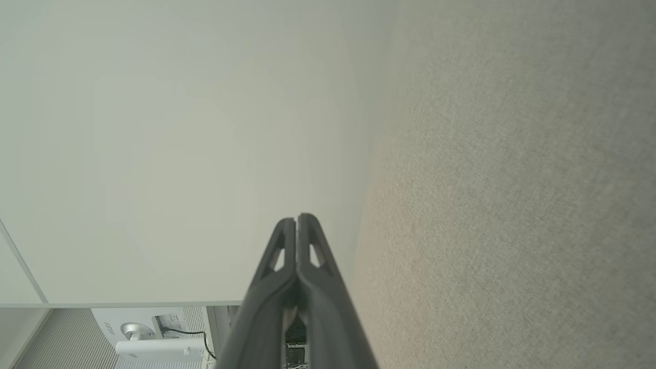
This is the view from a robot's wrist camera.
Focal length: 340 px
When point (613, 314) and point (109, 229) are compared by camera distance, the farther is point (109, 229).
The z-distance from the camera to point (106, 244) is 33 in.
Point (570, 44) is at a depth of 6 in.
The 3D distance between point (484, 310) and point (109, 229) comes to 35 in.
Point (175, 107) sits 27 in from the camera.
